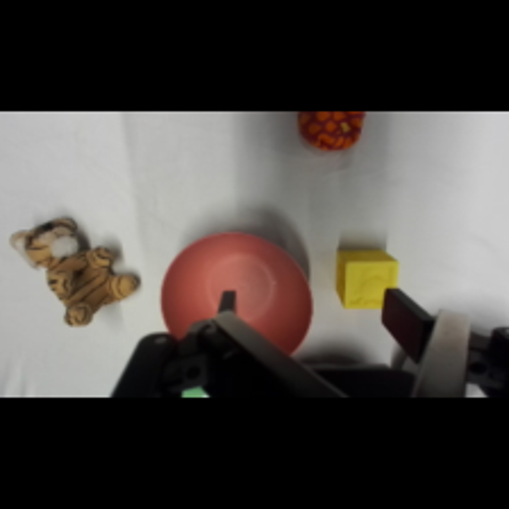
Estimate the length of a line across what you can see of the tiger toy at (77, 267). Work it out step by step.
Physical size ≈ 11.7 cm
Edge pixels: (46, 223), (103, 303)
Size in the image = sqrt((103 - 46)^2 + (303 - 223)^2) = 98 px
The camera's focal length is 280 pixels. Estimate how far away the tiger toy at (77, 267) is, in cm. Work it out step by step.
Depth = focal length * physical size / size in the image = 280 * 11.7 / 98 = 33.4 cm
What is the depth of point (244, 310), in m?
0.37
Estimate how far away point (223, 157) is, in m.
0.33
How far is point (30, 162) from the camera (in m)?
0.35
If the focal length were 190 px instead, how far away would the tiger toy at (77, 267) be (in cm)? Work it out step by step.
Depth = focal length * physical size / size in the image = 190 * 11.7 / 98 = 22.7 cm
